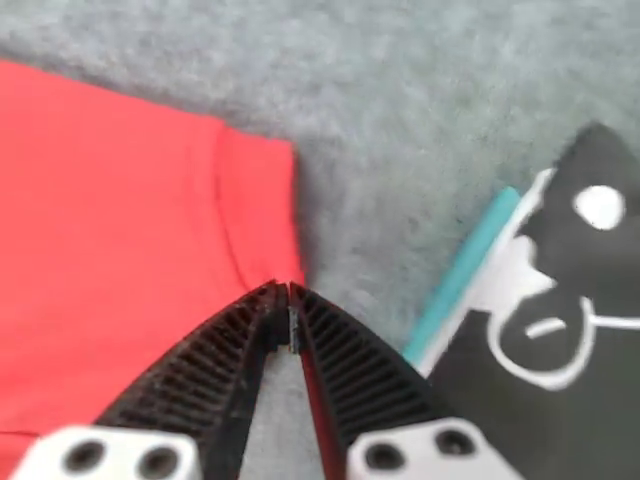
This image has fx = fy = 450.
Work out how far the red shirt at (111, 221) is from the camera's viewpoint. A rough figure will do.
Answer: It's roughly 14 cm from the lens.
What is the distance between the dark shirt at (560, 301) and the red shirt at (111, 221), measured point to point? A rough figure will do.
Answer: 13 cm
I'd like the distance from the camera to the surface at (541, 182). A rough figure will do.
Answer: 12 cm.
Please compute the straight-line distance between the surface at (534, 271) and the surface at (24, 275). A rough figure will do.
Answer: approx 15 cm
For the dark shirt at (560, 301) and the surface at (151, 217), which is farther from the camera?
Answer: The surface at (151, 217), I'd say.
Tell me how far into the scene the surface at (37, 46) sits, measured from the camera. A rough figure will do.
Answer: The depth is 13 cm.
